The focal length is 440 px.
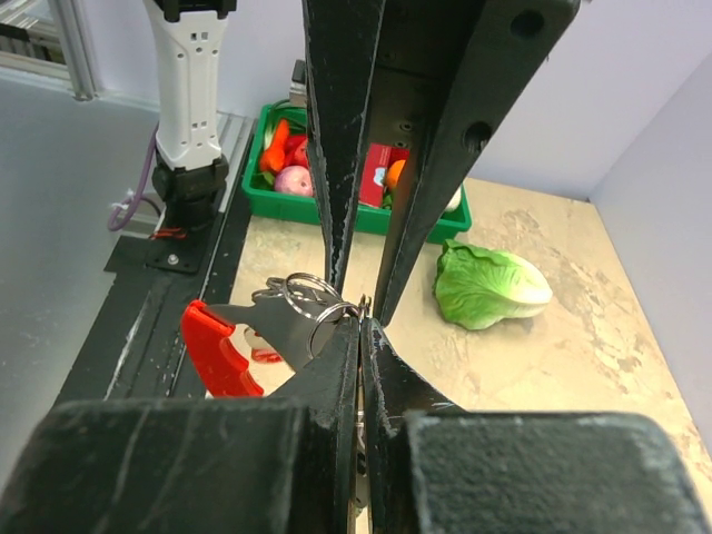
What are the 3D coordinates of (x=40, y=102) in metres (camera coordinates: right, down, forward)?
(-0.561, -0.296, 0.748)

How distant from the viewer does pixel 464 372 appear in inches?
24.31

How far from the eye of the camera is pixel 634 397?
65.8 cm

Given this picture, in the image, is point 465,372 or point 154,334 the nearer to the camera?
point 154,334

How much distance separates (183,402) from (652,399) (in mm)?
798

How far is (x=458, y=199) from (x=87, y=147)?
62.1cm

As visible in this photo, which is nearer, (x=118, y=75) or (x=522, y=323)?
(x=522, y=323)

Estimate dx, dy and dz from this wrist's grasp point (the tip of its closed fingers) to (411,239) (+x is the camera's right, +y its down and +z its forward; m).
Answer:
(0.017, -0.029, 0.001)

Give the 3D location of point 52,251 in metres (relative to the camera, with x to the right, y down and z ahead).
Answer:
(-0.417, -0.029, 0.578)

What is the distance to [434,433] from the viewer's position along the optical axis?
1.28 inches

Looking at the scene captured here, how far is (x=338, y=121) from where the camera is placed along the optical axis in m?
0.13

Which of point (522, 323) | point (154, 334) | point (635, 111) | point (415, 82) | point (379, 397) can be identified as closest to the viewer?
point (379, 397)

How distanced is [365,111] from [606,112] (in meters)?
0.88

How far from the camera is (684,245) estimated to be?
727 millimetres

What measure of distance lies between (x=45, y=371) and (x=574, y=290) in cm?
78.9

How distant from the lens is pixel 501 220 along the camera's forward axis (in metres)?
0.85

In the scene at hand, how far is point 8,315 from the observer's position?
1.683 ft

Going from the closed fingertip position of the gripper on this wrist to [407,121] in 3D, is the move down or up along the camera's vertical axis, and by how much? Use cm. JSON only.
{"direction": "up", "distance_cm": 6.7}

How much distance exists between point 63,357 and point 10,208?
0.26m

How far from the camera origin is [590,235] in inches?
34.88

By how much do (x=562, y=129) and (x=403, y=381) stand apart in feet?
2.98

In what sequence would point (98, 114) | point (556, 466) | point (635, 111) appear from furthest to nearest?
point (635, 111) → point (98, 114) → point (556, 466)

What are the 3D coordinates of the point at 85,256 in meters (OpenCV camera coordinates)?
(-0.378, -0.023, 0.586)

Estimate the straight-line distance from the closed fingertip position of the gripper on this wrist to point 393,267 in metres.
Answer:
0.02

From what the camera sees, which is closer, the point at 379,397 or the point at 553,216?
the point at 379,397

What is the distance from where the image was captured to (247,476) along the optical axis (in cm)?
3.0

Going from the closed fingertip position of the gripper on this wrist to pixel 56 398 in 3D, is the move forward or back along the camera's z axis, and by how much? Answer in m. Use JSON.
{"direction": "forward", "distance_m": 0.320}
